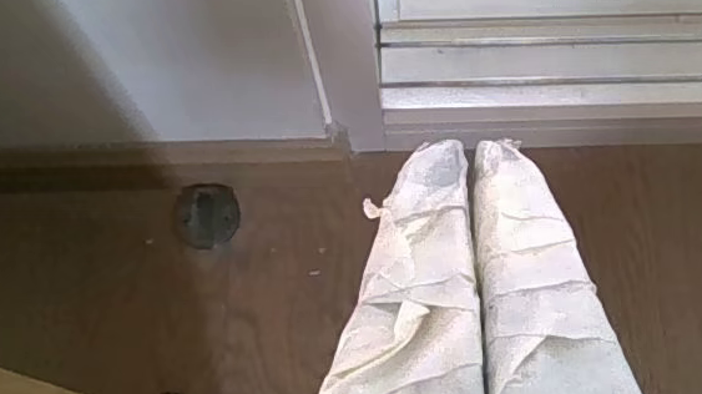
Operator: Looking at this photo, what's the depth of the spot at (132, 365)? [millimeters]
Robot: 740 millimeters.
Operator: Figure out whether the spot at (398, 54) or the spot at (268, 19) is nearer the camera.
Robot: The spot at (268, 19).
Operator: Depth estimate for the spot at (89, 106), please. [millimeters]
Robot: 668 millimeters.
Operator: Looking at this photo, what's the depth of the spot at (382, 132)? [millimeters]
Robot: 763 millimeters.
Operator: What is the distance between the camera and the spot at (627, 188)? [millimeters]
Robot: 767 millimeters.
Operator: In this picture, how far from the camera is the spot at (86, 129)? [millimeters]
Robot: 707 millimeters.
